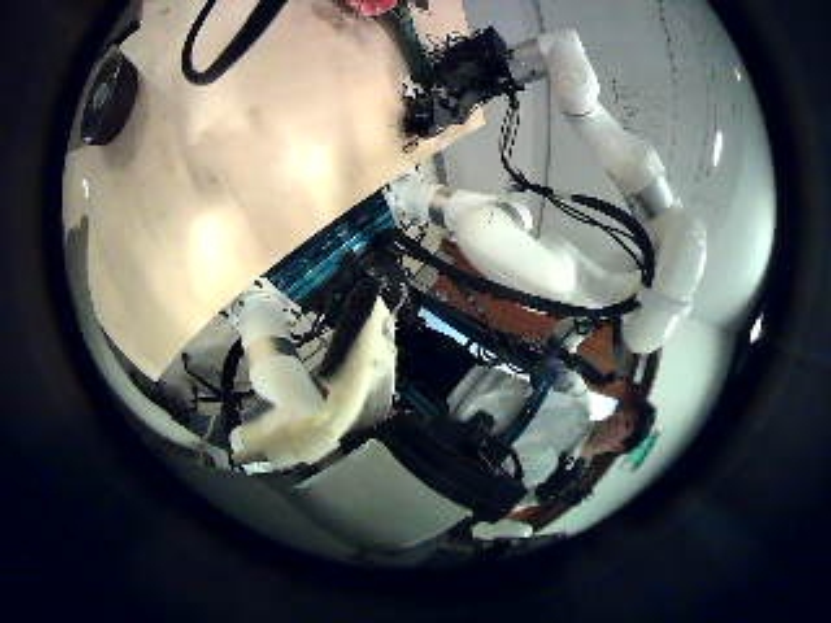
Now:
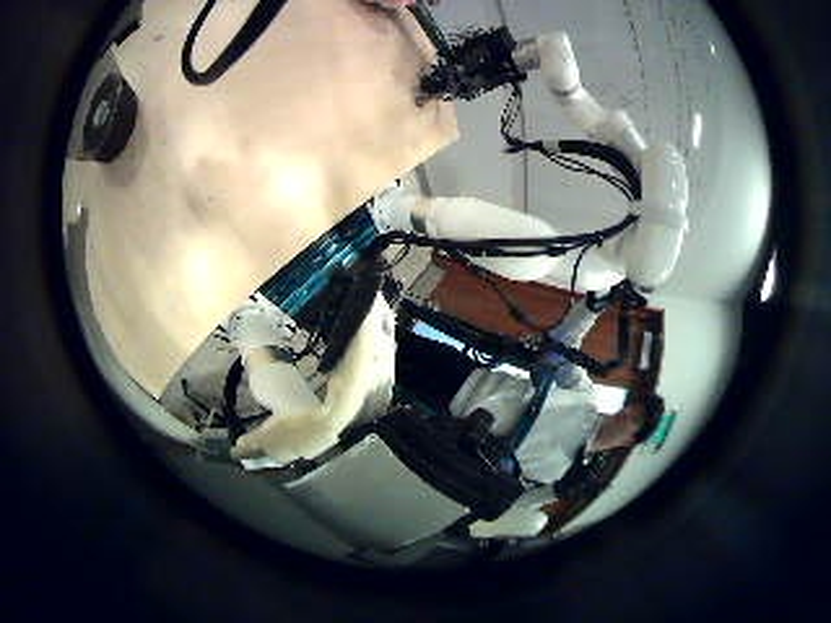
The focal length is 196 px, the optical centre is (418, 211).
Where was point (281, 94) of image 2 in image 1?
[295, 68]
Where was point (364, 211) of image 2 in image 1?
[379, 197]
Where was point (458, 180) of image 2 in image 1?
[478, 175]
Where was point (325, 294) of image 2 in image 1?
[332, 282]
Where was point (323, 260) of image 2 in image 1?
[331, 248]
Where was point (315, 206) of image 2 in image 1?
[327, 191]
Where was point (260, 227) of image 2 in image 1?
[267, 211]
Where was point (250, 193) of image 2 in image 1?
[257, 174]
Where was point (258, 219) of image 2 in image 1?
[264, 203]
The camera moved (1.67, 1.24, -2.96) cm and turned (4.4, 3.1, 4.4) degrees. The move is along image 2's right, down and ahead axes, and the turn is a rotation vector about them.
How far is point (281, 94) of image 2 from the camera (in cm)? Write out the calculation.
Same point in image 1: (295, 68)
Lens distortion: too large to triangulate
Estimated depth ≈ 26.8 cm
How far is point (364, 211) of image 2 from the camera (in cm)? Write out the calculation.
Same point in image 1: (379, 197)
Lens distortion: small
Corrected for the turn = (379, 197) rotated by (-4.4, -3.1, -4.4) degrees = (368, 215)
Parallax in x = 368 − 364 = 4 px, too small to triangulate
Estimated depth ≈ 49.8 cm
